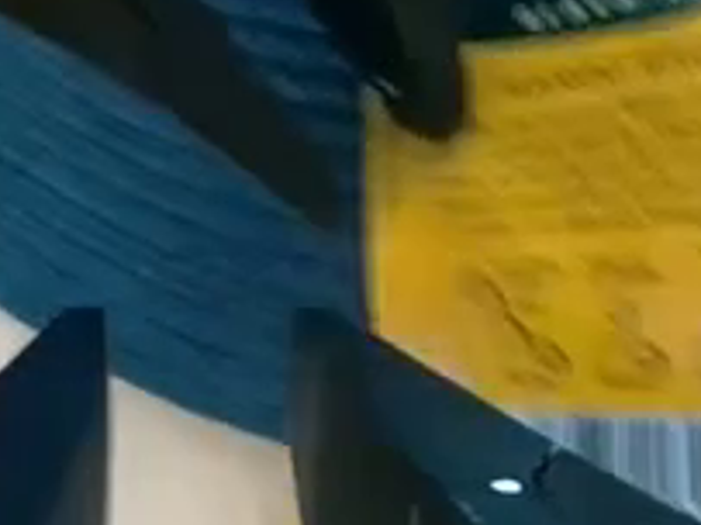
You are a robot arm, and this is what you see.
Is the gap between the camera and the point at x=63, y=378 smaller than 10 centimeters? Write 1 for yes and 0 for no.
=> 1
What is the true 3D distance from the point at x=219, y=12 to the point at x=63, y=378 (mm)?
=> About 86 millimeters.
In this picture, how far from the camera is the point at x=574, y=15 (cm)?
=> Roughly 13.5 centimeters from the viewpoint.
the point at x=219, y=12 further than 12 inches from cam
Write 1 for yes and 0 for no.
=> 0
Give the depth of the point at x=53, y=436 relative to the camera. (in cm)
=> Estimated at 7.5 centimeters.
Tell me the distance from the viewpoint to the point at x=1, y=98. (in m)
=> Approximately 0.180 meters.
